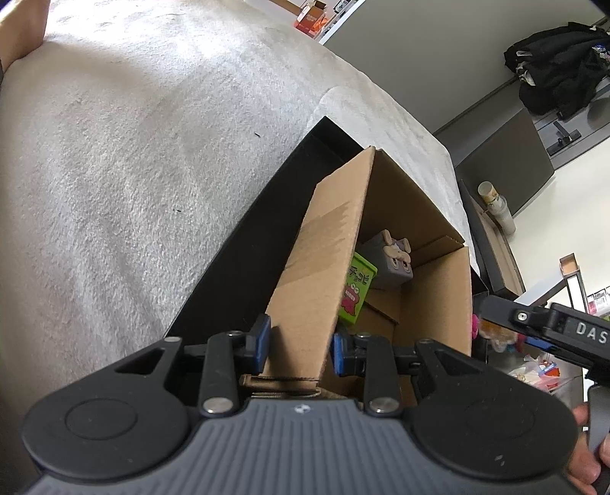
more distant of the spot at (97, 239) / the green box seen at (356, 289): The green box seen at (356, 289)
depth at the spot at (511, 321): 120 millimetres
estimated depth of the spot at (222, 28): 319 millimetres
